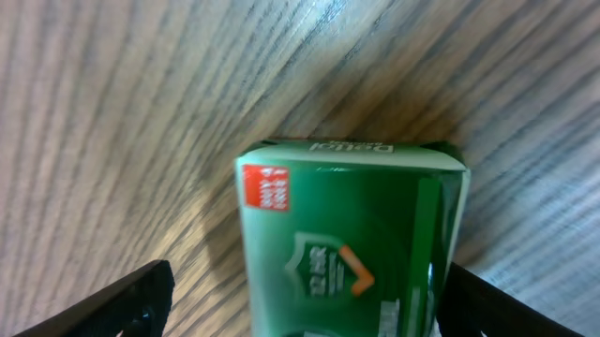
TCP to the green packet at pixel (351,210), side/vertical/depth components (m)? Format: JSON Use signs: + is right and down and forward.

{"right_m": 0.012, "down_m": -0.034, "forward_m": -0.014}

